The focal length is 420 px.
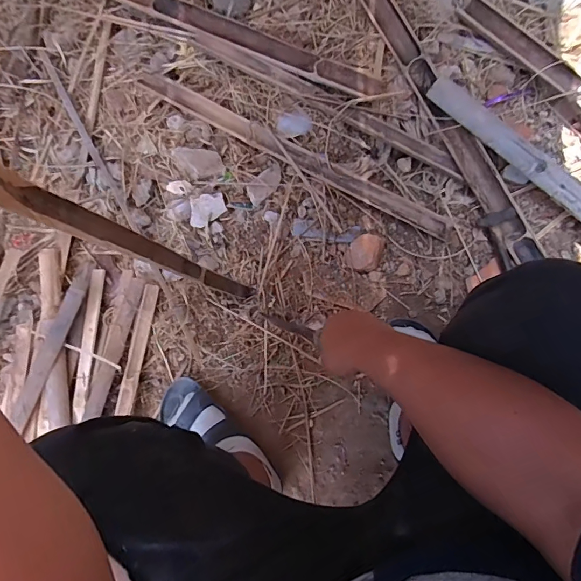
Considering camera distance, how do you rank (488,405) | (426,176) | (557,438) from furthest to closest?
(426,176) → (488,405) → (557,438)

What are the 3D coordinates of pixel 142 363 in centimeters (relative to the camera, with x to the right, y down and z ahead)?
(-26.7, 13.2, 79.4)

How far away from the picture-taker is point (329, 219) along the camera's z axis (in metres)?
0.827

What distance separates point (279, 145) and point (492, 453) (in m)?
0.706

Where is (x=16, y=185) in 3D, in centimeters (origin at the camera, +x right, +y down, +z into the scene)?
(-15.6, -6.1, 25.5)

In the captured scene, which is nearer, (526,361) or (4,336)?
(526,361)

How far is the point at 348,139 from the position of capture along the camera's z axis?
0.890 meters

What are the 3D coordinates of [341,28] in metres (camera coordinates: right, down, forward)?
(0.117, -0.586, 0.927)

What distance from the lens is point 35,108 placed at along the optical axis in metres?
0.942

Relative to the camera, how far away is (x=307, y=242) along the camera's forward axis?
2.731 feet

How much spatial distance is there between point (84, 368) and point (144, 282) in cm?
18.2

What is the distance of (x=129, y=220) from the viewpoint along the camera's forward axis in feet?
2.789

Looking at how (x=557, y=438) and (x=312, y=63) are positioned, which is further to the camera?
(x=312, y=63)

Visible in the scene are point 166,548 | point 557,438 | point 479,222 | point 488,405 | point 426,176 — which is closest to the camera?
point 557,438

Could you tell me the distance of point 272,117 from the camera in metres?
0.872

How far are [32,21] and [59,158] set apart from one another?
366mm

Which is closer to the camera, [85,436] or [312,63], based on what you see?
[85,436]

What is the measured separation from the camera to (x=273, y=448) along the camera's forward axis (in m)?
0.758

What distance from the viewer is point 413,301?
80.2cm

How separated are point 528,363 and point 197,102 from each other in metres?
0.798

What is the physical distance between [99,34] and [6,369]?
2.466 ft

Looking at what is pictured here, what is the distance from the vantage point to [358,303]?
2.634ft

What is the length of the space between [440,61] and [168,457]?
931mm
